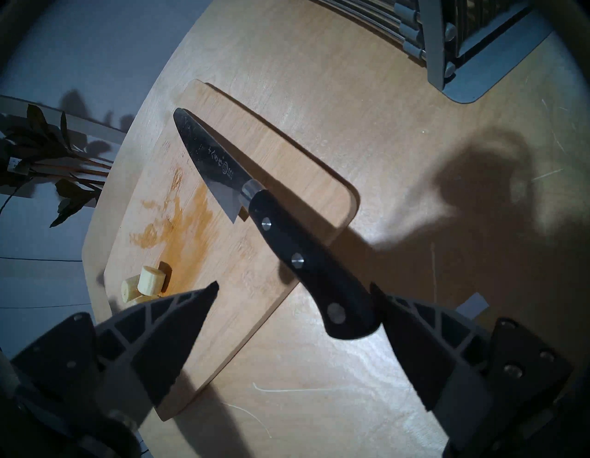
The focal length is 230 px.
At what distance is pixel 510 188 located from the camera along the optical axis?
0.109m

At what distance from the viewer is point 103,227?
15.39 inches

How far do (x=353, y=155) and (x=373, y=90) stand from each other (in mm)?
51

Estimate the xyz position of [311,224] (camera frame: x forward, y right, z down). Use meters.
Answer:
(0.153, 0.013, -0.003)

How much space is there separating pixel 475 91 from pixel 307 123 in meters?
0.122

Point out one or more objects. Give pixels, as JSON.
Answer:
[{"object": "black-handled knife", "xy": [287, 243]}]

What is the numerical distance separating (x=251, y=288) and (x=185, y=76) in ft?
1.013

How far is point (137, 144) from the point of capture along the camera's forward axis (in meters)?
0.338

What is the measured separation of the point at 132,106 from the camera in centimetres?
119.8

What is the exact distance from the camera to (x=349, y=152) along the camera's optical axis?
161 millimetres

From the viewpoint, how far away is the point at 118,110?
116.1 centimetres

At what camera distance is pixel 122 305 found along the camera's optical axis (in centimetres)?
28.9

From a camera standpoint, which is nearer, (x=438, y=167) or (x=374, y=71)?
(x=438, y=167)

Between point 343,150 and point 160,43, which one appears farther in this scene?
point 160,43

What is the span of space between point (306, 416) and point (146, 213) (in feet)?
0.906

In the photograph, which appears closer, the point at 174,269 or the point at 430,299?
the point at 430,299

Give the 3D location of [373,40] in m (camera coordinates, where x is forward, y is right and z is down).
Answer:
(0.155, 0.065, -0.151)

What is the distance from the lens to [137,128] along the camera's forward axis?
0.346 metres
